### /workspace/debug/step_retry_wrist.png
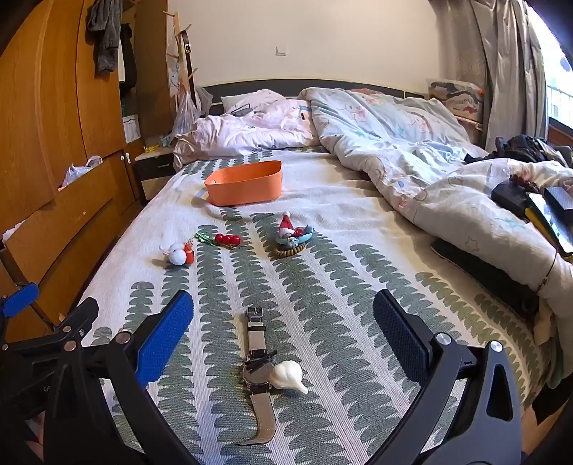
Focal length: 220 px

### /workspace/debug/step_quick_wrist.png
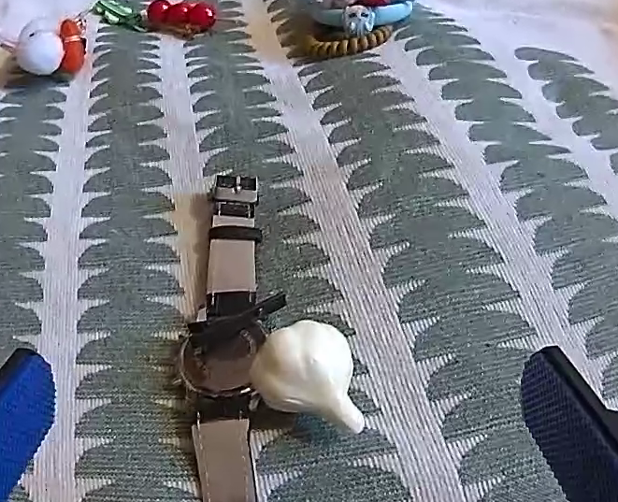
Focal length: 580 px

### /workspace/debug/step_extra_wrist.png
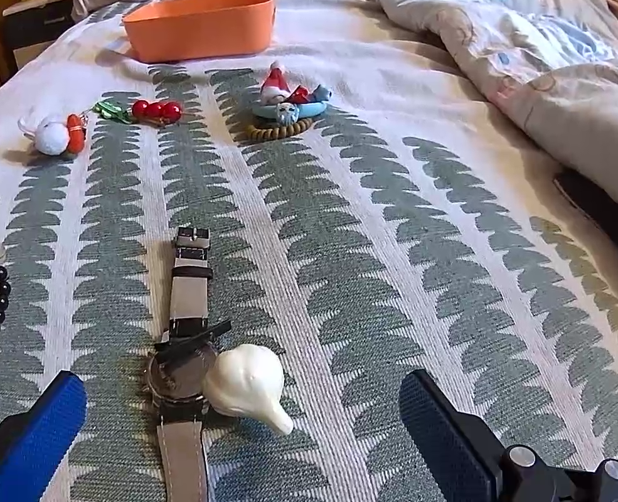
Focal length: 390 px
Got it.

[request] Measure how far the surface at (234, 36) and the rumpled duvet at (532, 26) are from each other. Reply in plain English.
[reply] Best guess: 46.0 centimetres.
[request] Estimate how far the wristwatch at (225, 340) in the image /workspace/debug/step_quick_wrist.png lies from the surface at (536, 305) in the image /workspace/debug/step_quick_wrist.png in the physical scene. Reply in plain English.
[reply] Around 11.9 centimetres, point to point.
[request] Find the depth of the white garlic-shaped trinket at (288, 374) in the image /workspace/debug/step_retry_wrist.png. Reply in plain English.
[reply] Looks like 17.6 centimetres.
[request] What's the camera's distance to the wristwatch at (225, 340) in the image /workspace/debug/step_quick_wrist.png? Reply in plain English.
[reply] I'd say 21.4 centimetres.
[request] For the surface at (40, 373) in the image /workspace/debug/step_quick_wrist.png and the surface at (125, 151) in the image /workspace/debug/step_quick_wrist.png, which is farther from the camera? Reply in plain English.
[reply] The surface at (125, 151) in the image /workspace/debug/step_quick_wrist.png, I'd say.
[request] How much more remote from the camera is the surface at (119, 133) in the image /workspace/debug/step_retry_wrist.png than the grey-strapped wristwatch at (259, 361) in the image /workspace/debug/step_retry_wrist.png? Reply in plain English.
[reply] Estimated 95.0 centimetres.
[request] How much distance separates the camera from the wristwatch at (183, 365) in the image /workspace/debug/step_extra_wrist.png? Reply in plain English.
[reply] Roughly 16.6 centimetres from the viewpoint.
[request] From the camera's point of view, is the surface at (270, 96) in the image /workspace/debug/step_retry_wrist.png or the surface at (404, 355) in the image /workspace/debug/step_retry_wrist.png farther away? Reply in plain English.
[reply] The surface at (270, 96) in the image /workspace/debug/step_retry_wrist.png is further.
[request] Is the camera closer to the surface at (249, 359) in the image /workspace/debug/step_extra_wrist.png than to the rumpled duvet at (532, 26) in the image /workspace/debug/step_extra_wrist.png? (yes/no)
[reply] yes
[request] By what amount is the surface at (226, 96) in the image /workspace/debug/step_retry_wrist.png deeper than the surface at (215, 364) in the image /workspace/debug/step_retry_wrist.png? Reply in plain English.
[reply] The surface at (226, 96) in the image /workspace/debug/step_retry_wrist.png is farther by 125.5 centimetres.
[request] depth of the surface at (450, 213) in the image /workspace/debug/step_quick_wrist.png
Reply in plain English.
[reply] It's about 23.6 centimetres away.
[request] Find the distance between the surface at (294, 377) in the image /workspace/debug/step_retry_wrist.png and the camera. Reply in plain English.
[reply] 17.5 centimetres or so.
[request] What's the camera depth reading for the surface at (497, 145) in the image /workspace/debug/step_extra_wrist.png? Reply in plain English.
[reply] Roughly 34.8 centimetres from the viewpoint.
